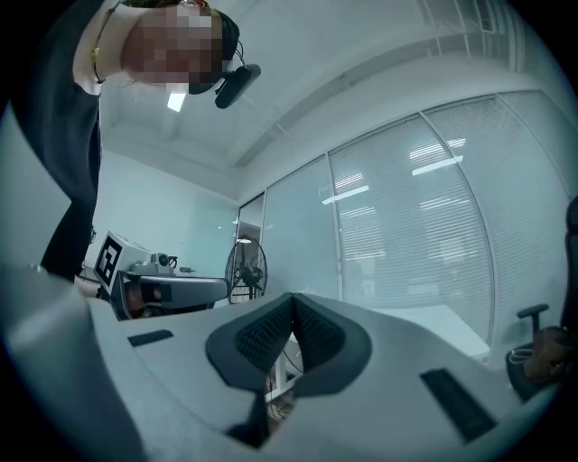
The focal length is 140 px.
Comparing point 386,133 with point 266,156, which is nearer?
point 386,133

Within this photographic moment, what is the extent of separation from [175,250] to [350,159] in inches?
104.67

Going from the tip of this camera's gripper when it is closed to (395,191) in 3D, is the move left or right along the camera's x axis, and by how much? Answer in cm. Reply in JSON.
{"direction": "right", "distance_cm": 79.3}

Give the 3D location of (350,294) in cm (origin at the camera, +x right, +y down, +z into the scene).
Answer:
(44.8, 50.3, 93.1)

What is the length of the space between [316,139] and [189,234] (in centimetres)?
239.4

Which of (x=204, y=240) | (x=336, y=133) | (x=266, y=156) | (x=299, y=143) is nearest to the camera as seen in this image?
(x=336, y=133)

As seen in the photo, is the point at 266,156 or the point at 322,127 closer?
the point at 322,127

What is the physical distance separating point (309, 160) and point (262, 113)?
123.9 cm

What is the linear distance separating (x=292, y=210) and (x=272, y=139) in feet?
5.844

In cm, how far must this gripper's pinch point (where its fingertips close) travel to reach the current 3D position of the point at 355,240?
105.0

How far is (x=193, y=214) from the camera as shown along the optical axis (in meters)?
2.042

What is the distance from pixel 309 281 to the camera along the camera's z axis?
1.210 metres

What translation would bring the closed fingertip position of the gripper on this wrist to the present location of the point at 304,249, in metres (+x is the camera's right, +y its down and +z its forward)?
(0.136, 0.156, 1.231)

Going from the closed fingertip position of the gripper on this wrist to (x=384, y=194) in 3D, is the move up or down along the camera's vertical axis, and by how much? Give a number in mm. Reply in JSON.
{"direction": "up", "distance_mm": 320}

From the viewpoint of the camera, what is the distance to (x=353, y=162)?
1.185 m

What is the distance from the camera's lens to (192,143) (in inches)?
86.92

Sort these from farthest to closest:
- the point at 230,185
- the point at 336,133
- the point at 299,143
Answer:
the point at 230,185 → the point at 299,143 → the point at 336,133

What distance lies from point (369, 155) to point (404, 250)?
884mm

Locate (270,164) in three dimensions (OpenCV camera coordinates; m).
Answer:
(-0.369, -1.105, 2.215)

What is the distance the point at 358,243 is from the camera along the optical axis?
39.46 inches

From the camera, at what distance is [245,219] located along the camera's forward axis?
2.510 metres

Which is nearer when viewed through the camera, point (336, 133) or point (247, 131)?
point (336, 133)

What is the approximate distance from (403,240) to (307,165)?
4.328 feet

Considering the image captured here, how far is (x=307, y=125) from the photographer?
179.6 centimetres

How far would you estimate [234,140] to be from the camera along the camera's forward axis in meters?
2.335

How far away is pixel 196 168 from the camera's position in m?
2.210

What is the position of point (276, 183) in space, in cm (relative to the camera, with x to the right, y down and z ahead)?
(-22.2, -66.4, 194.9)
